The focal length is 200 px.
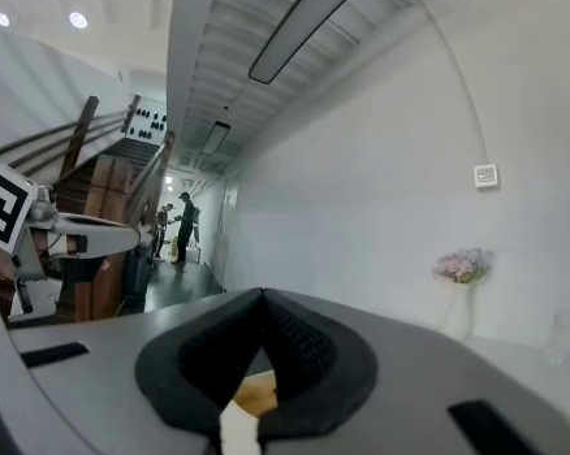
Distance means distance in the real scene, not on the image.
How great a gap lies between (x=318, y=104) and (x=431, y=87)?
1069 millimetres

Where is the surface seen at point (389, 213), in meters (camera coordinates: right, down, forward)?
(0.542, -0.058, 0.964)

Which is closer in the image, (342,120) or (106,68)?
(342,120)

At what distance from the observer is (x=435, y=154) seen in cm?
76.2

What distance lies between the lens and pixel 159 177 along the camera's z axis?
2.661 metres

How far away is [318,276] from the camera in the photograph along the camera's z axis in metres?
1.373

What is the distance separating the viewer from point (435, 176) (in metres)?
0.767

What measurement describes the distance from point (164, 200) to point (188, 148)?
1497 millimetres

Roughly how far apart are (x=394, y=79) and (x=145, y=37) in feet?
11.992

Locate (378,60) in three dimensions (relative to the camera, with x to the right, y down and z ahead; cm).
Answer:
(68.9, -113.1, 101.5)

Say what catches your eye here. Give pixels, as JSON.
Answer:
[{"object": "drawer", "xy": [253, 395]}]

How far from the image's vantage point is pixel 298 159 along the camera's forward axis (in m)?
1.782

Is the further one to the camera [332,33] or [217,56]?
[217,56]

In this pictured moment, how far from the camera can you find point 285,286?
1688mm

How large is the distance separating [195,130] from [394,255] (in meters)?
3.500

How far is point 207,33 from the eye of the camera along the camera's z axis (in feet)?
3.636

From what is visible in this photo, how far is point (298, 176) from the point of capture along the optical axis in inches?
69.28

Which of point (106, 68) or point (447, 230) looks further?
point (106, 68)
